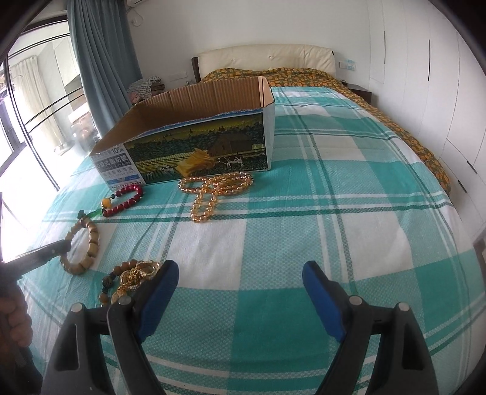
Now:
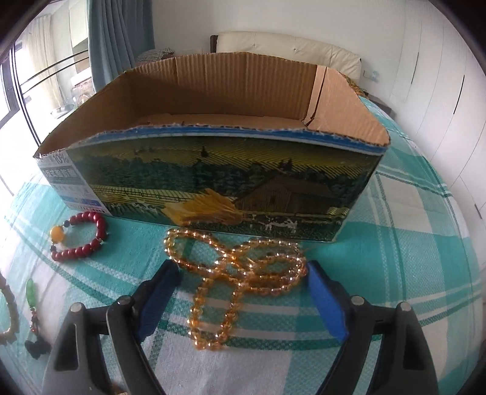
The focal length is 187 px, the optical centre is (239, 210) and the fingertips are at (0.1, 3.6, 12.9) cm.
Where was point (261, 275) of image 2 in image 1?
[226, 186]
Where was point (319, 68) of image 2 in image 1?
[259, 78]
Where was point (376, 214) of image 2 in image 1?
[305, 154]
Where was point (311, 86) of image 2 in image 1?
[258, 90]
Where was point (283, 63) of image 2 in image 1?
[236, 81]
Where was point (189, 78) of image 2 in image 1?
[180, 102]
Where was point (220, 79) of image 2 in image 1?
[200, 99]
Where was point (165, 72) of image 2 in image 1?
[163, 101]
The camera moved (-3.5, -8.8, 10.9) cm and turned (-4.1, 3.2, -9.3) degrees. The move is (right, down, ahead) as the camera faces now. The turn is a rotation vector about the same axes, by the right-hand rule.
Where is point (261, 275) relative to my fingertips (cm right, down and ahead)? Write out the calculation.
In image 1: (226, 186)
Lens distortion: small
With the camera's turn undone = (226, 186) rotated by (4.1, -3.2, 9.3) degrees = (220, 169)
Shift in y = 169 − 275 = -106 px
Pixels from centre = 169 − 210 = -41 px
Depth = (focal length × move down − pixels from centre × move ahead) / shift = (187 × (-8.8) − (-41) × 10.9) / (-106) = (-1645.6 − (-446.9)) / (-106) = -1198.7 / (-106) = 11.3 cm
Right of the camera ≈ 1.4 cm
Down from the camera ≈ 4.1 cm
Offset = (right, down, depth) − fingertips = (1.4, 4.1, 11.3) − (0.1, 3.6, 12.9) = (1.3, 0.5, -1.6) cm
Between the fingers? yes
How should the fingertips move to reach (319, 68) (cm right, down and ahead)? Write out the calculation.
In image 1: (259, 78)
Lens distortion: too large to triangulate
Depth ≈ 16.6 cm
Right of the camera ≈ 9.9 cm
Down from the camera ≈ -17.6 cm
Offset = (right, down, depth) − fingertips = (9.9, -17.6, 16.6) − (0.1, 3.6, 12.9) = (9.8, -21.2, 3.7) cm
Between the fingers? no
